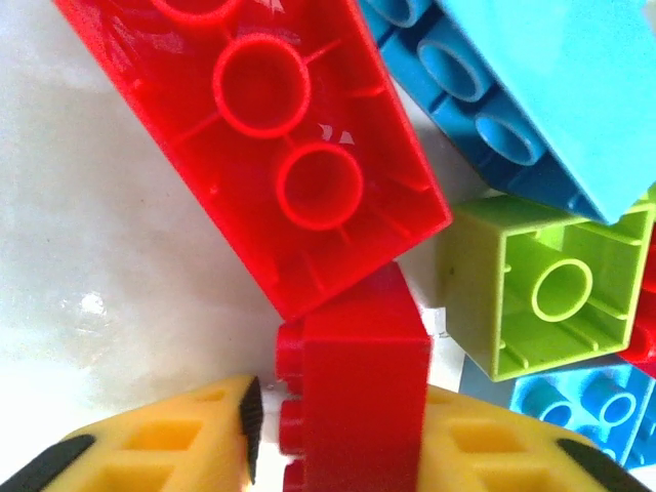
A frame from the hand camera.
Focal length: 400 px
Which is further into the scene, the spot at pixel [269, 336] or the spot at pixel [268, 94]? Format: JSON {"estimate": "spot at pixel [269, 336]"}
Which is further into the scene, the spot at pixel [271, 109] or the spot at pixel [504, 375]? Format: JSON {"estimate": "spot at pixel [504, 375]"}
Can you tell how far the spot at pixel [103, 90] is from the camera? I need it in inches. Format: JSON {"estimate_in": 2.7}
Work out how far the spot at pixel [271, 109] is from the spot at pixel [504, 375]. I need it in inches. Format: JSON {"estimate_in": 2.6}
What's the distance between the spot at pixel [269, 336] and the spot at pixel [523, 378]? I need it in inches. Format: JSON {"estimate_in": 2.2}
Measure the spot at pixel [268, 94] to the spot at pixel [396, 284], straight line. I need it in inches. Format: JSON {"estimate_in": 1.5}
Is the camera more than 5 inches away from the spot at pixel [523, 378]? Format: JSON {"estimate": false}
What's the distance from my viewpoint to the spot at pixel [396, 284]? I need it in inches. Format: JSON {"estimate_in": 2.8}
